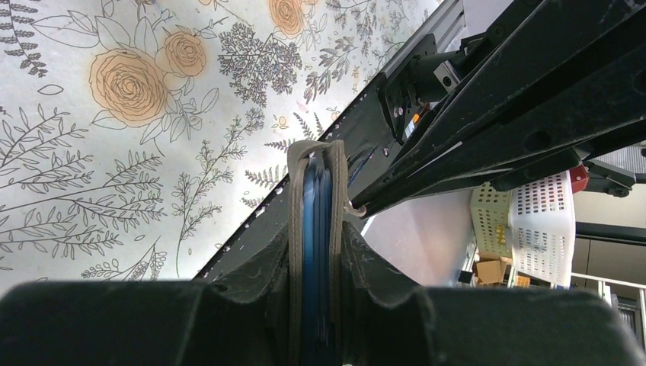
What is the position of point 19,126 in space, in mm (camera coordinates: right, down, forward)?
(-134, -26, 142)

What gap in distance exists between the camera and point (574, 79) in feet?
0.370

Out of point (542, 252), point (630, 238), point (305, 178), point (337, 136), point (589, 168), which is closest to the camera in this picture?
point (305, 178)

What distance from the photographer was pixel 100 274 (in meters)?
0.170

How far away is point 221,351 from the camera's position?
0.127 ft

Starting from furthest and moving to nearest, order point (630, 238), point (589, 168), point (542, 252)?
point (630, 238)
point (589, 168)
point (542, 252)

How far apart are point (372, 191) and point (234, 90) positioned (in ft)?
0.447

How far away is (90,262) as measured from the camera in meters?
0.166

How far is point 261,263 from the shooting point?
9.1 cm

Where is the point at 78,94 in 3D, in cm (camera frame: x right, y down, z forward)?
(-12.0, -4.5, 15.8)

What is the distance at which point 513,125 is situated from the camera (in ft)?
0.398

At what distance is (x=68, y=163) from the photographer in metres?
0.156

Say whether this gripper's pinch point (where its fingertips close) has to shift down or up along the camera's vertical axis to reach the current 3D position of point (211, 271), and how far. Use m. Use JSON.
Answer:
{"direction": "down", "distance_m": 0.039}

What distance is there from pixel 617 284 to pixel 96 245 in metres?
5.021

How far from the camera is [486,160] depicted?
0.129 meters

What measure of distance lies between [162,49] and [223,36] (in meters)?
0.046

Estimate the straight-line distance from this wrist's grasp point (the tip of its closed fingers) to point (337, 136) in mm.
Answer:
196

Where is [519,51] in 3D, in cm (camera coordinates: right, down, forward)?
(6.9, -4.8, 11.6)

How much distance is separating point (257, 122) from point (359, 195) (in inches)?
5.01

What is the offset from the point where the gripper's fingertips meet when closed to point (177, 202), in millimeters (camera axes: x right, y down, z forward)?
(-89, -9, 52)

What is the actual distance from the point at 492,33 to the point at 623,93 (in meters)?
0.059

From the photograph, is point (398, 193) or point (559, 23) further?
point (398, 193)

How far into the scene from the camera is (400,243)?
46.0 centimetres

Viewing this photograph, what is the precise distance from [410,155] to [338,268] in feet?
0.220

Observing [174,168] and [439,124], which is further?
[174,168]

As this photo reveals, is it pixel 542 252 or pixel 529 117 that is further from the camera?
pixel 542 252

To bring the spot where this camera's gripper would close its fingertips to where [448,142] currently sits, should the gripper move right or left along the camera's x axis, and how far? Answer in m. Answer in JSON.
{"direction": "right", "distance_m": 0.053}
